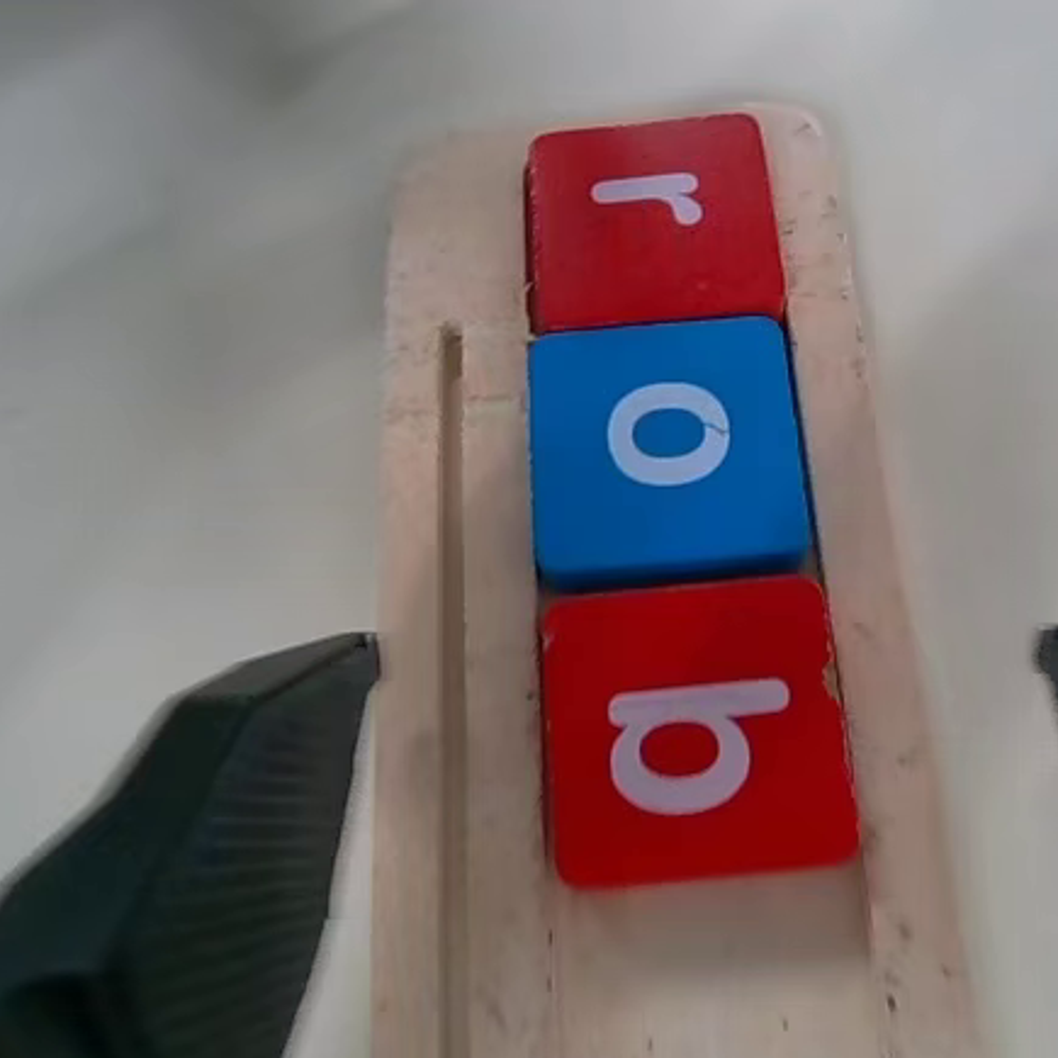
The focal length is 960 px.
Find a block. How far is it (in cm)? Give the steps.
Pixel: (650, 217)
Opposite edges: (531, 230), (771, 215)
Size in the image = √((771 − 531)² + (230 − 215)²) = 240 px
Physical size ≈ 3.2 cm
Depth = focal length × physical size ÷ size in the image = 960 × 3.2 ÷ 240 = 12.8 cm
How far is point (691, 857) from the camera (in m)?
0.099
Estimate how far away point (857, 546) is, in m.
0.116
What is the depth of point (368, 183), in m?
0.147
